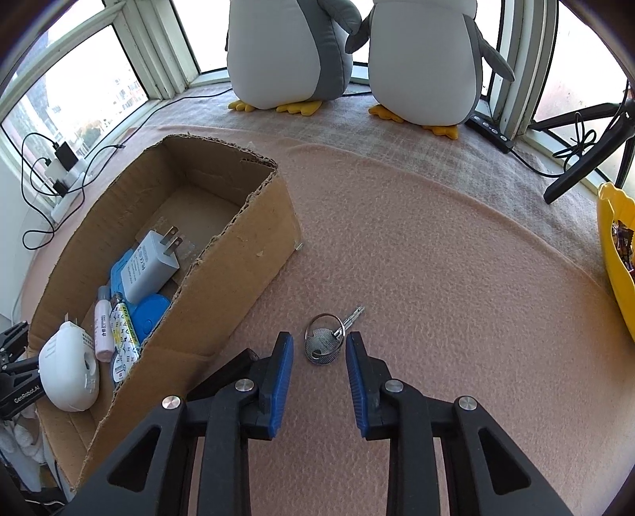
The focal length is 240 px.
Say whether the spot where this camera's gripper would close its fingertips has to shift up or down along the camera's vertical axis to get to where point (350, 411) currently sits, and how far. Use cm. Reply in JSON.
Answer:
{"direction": "down", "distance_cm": 3.7}

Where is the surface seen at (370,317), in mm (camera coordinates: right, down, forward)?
(30, 24, 141)

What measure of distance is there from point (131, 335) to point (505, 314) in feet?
0.81

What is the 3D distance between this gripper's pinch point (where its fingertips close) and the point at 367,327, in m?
0.03

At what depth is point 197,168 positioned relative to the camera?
184mm

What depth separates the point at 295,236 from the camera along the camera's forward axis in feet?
0.50

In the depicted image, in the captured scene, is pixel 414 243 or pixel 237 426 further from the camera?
pixel 414 243

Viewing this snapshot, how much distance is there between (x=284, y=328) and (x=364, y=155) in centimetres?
16.8

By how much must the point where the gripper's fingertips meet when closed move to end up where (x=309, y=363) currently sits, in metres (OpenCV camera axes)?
(-0.007, 0.013, 0.005)

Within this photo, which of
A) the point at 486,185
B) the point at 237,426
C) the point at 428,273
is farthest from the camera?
the point at 486,185

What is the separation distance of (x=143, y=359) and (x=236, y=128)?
0.954 feet

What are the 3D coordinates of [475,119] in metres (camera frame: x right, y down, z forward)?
(0.191, -0.192, 0.208)

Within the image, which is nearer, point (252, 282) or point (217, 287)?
point (217, 287)

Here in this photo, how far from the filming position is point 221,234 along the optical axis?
0.10 m

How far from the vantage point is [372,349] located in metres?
0.13

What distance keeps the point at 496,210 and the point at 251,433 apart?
219mm

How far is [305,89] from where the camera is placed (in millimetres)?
229

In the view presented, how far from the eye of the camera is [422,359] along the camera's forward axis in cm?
12.6

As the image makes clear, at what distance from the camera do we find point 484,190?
0.571 feet

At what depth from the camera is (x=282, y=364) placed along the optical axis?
9.1cm

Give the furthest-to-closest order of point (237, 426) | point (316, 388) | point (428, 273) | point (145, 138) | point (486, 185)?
1. point (145, 138)
2. point (486, 185)
3. point (428, 273)
4. point (316, 388)
5. point (237, 426)

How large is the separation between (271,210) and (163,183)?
16.4 cm

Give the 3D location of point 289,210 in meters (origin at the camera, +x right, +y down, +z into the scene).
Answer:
(-0.016, -0.036, 0.133)

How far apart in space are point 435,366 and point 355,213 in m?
0.12

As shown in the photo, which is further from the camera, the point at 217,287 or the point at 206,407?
the point at 217,287

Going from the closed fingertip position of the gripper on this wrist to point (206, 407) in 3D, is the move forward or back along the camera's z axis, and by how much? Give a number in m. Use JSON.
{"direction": "back", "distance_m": 0.060}

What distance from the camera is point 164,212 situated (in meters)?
0.20
